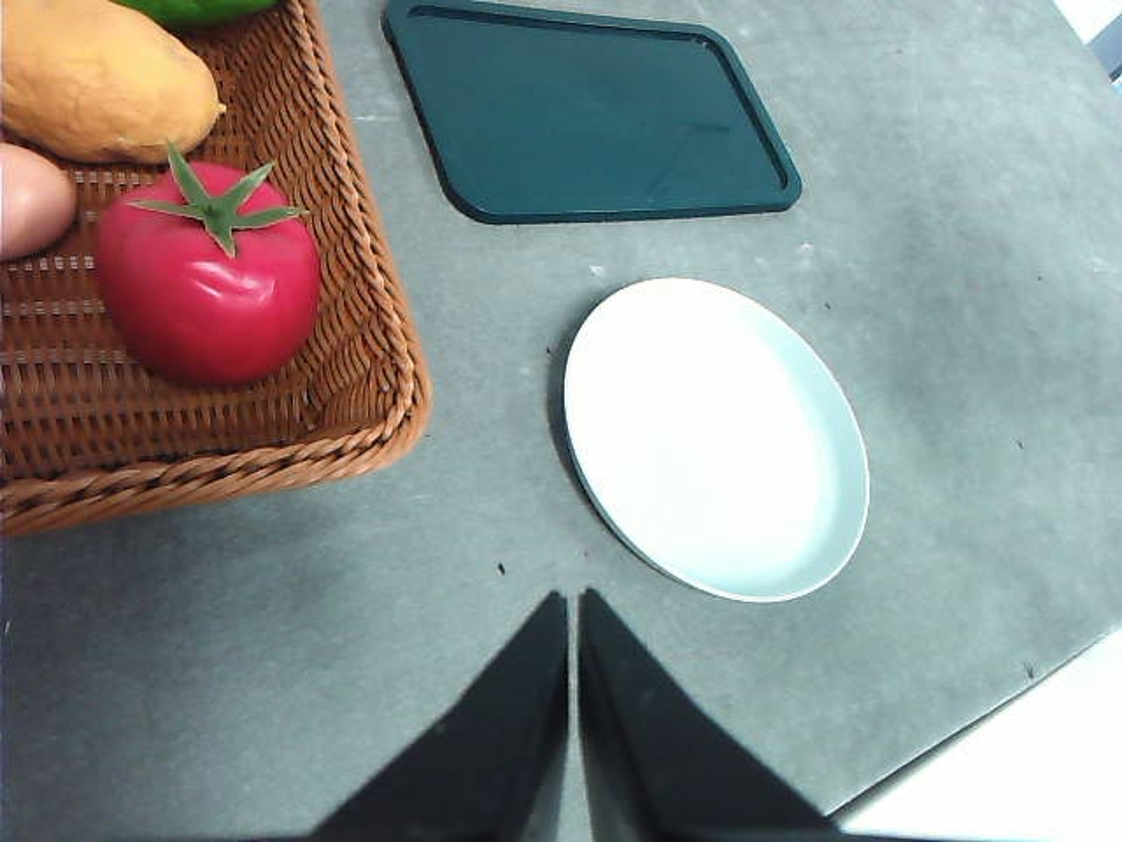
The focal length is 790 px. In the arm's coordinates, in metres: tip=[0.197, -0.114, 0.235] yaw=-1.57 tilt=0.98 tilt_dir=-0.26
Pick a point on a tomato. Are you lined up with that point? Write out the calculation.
Tomato: at (207, 281)
Where the gripper would land if it went straight down: (360, 802)
Offset right in the picture ≈ -0.087 m
Offset up in the picture ≈ 0.144 m
Picture right, in the arm's axes = (cos(yaw), sin(yaw)) = (cos(-1.57), sin(-1.57)) = (0.001, -1.000)
Picture up, in the arm's axes = (-sin(yaw), cos(yaw)) = (1.000, 0.001)
Move = offset right × picture right + offset up × picture up = -0.087 × (0.001, -1.000) + 0.144 × (1.000, 0.001) = (0.144, 0.087) m
Goal = tip + move = (0.197, -0.114) + (0.144, 0.087) = (0.341, -0.027) m
Length of the move = √(0.144² + 0.087²) = 0.168 m
Lined up (within 0.02 m)? 0.168 ≥ 0.02, so no
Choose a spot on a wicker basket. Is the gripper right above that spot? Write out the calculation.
Wicker basket: at (107, 439)
Where the gripper would land if it went straight down: (360, 802)
Offset right in the picture ≈ -0.116 m
Offset up in the picture ≈ 0.117 m
Picture right, in the arm's axes = (cos(yaw), sin(yaw)) = (cos(-1.57), sin(-1.57)) = (0.001, -1.000)
Picture up, in the arm's axes = (-sin(yaw), cos(yaw)) = (1.000, 0.001)
Move = offset right × picture right + offset up × picture up = -0.116 × (0.001, -1.000) + 0.117 × (1.000, 0.001) = (0.117, 0.116) m
Goal = tip + move = (0.197, -0.114) + (0.117, 0.116) = (0.314, 0.002) m
Length of the move = √(0.117² + 0.116²) = 0.165 m
Lined up (within 0.02 m)? 0.165 ≥ 0.02, so no
